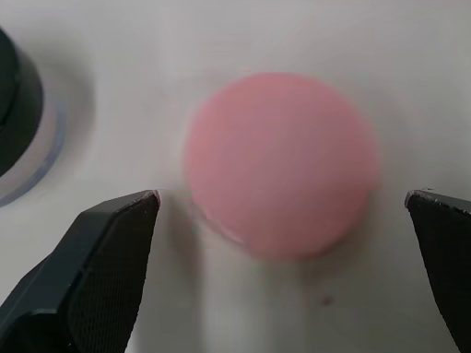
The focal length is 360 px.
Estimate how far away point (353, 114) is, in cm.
10.1
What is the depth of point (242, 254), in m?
0.101
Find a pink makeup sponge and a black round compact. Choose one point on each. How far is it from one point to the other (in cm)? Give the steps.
Pink makeup sponge: pixel (282, 161), depth ≈ 9.5 cm
Black round compact: pixel (9, 123), depth ≈ 8.0 cm
Offset in the image plane ≈ 6.3 cm
Depth offset = 9.5 - 8.0 = 1.5 cm
Total distance = sqrt(offset in the image plane^2 + depth offset^2) = sqrt(6.3^2 + 1.5^2) = 6.5 cm
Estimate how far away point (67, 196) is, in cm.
10.4
